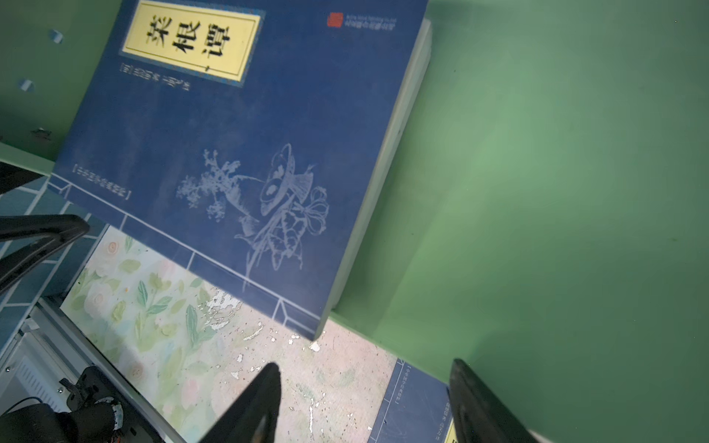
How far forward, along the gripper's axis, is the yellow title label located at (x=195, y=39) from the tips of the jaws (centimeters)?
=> Looks like 9 cm.
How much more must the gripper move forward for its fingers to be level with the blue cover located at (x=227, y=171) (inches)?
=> Roughly 2 in ahead of the tips.
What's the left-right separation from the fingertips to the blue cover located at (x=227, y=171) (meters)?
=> 0.06 m left, roughly.
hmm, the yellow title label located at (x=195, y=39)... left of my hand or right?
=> Left, as far as I can tell.
